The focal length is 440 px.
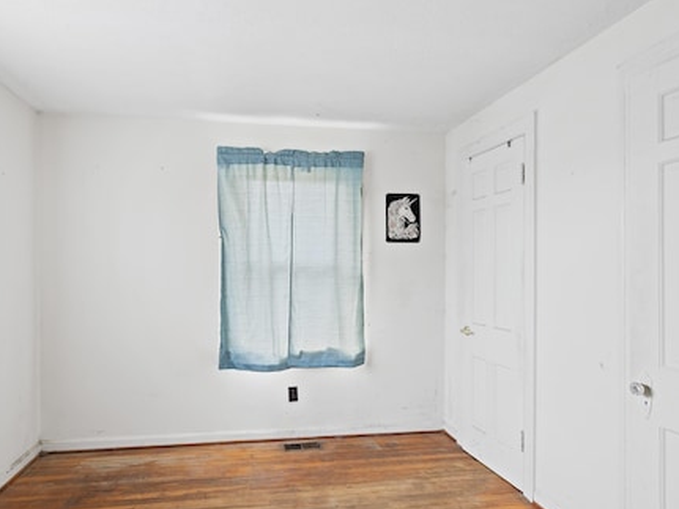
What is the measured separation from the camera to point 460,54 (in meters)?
2.40

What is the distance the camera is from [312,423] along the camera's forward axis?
3418 millimetres

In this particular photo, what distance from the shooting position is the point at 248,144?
11.0 feet

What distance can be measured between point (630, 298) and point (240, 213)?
241cm

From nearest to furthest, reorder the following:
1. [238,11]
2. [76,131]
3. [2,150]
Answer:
[238,11], [2,150], [76,131]

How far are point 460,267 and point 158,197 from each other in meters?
2.35

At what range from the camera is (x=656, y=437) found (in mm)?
1874

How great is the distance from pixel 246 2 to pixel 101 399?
2.78 m

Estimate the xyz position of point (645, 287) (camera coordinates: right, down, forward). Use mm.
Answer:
(1242, 141, 1941)

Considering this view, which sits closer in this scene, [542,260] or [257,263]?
[542,260]

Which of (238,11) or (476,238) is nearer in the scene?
(238,11)

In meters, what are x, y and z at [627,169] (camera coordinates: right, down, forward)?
(1.23, -0.36, 2.05)

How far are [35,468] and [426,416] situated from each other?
9.49 ft

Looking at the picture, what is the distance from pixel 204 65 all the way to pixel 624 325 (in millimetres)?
2419

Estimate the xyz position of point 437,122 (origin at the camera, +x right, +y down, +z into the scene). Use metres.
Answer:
(0.72, -1.00, 3.48)

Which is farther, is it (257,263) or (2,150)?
(257,263)

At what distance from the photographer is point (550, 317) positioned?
2528 mm

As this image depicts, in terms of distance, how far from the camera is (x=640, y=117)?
199 cm

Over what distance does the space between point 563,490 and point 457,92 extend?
2357 millimetres

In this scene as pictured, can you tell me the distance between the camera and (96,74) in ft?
7.98

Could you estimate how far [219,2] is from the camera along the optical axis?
5.96 ft

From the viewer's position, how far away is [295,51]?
226 cm

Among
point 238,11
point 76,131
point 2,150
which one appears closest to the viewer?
point 238,11
